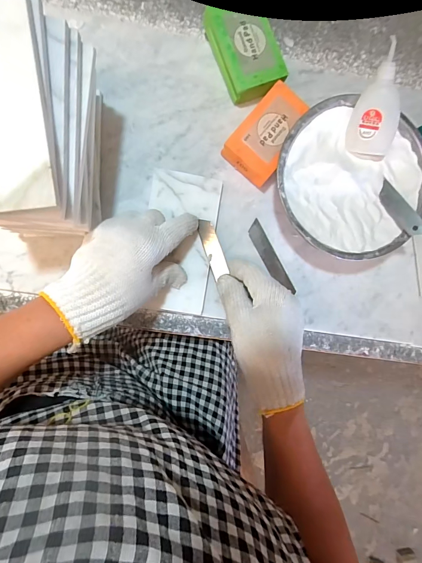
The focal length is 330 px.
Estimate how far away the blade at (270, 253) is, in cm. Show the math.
Edges: (254, 220), (294, 294)
Actual size ≈ 9.7 cm
Size in pixels = sqrt((294 - 254)^2 + (294 - 220)^2) = 84 px
Depth = focal length * actual size / size in pixels = 330 * 9.7 / 84 = 38.1 cm
